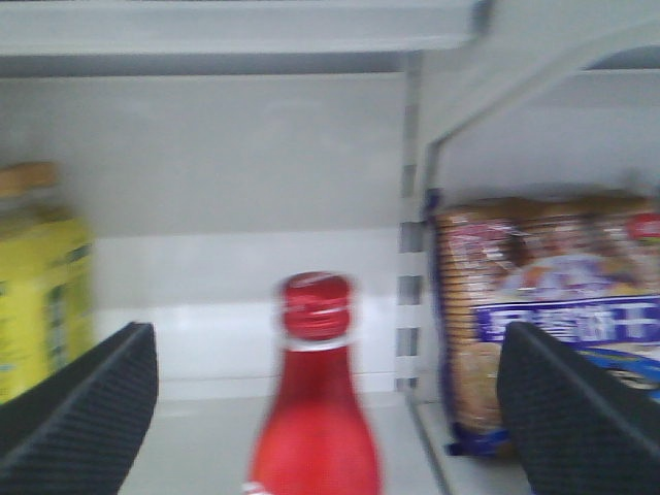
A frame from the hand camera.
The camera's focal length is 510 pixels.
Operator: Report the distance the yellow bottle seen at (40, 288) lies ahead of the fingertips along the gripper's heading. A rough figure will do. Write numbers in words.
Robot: One hundred ninety-eight millimetres.
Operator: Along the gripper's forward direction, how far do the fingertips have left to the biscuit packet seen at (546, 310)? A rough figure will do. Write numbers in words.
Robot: Two hundred twenty millimetres.
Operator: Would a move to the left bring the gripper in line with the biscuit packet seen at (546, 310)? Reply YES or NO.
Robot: NO.
